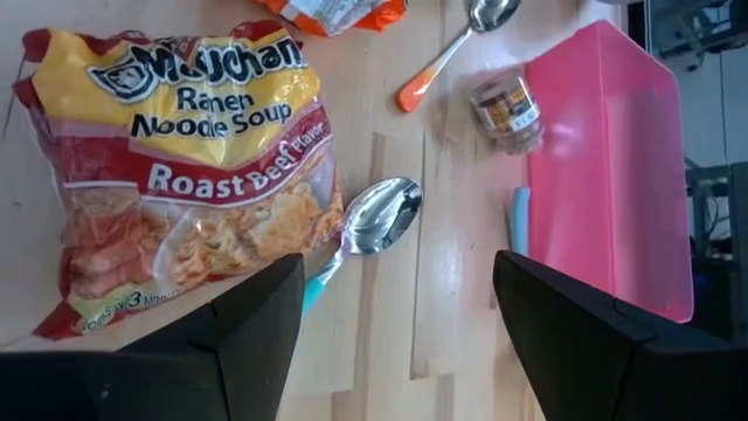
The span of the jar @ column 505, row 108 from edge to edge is 4.0 centimeters.
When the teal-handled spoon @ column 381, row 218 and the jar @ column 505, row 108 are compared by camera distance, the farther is the jar.
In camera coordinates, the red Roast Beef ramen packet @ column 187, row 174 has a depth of 13.7 centimeters.
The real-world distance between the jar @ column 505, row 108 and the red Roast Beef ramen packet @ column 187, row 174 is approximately 22.4 centimeters.
